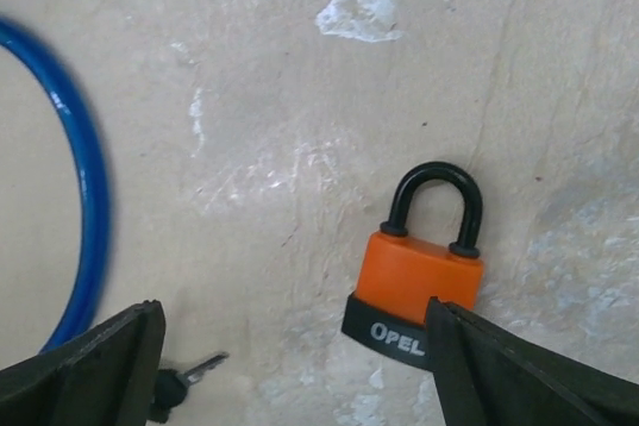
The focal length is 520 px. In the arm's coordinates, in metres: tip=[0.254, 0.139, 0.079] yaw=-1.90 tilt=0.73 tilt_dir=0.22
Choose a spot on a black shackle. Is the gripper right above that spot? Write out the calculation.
Black shackle: at (434, 170)
Spot straight below the gripper: (367, 244)
Gap right in the image ≈ 0.026 m
Gap up in the image ≈ 0.032 m
Image right, in the arm's axes = (cos(yaw), sin(yaw)) = (cos(-1.90), sin(-1.90)) = (-0.323, -0.946)
Image up, in the arm's axes = (-sin(yaw), cos(yaw)) = (0.946, -0.323)
Move = gap right × image right + gap up × image up = 0.026 × (-0.323, -0.946) + 0.032 × (0.946, -0.323) = (0.022, -0.035) m
Goal = tip + move = (0.254, 0.139) + (0.022, -0.035) = (0.276, 0.104) m
Length of the move = √(0.022² + (-0.035)²) = 0.041 m
Lined up (within 0.02 m)? 0.041 ≥ 0.02, so no
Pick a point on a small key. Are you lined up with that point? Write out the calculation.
Small key: at (175, 381)
Spot straight below the gripper: (367, 244)
Gap right in the image ≈ -0.093 m
Gap up in the image ≈ -0.079 m
Image right, in the arm's axes = (cos(yaw), sin(yaw)) = (cos(-1.90), sin(-1.90)) = (-0.323, -0.946)
Image up, in the arm's axes = (-sin(yaw), cos(yaw)) = (0.946, -0.323)
Move = gap right × image right + gap up × image up = -0.093 × (-0.323, -0.946) + (-0.079) × (0.946, -0.323) = (-0.045, 0.113) m
Goal = tip + move = (0.254, 0.139) + (-0.045, 0.113) = (0.209, 0.252) m
Length of the move = √((-0.045)² + 0.113²) = 0.122 m
Lined up (within 0.02 m)? 0.122 ≥ 0.02, so no
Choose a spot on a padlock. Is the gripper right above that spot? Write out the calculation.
Padlock: at (413, 271)
Spot straight below the gripper: (367, 244)
Gap right in the image ≈ 0.023 m
Gap up in the image ≈ -0.003 m
Image right, in the arm's axes = (cos(yaw), sin(yaw)) = (cos(-1.90), sin(-1.90)) = (-0.323, -0.946)
Image up, in the arm's axes = (-sin(yaw), cos(yaw)) = (0.946, -0.323)
Move = gap right × image right + gap up × image up = 0.023 × (-0.323, -0.946) + (-0.003) × (0.946, -0.323) = (-0.010, -0.021) m
Goal = tip + move = (0.254, 0.139) + (-0.010, -0.021) = (0.244, 0.118) m
Length of the move = √((-0.010)² + (-0.021)²) = 0.023 m
Lined up (within 0.02 m)? 0.023 ≥ 0.02, so no
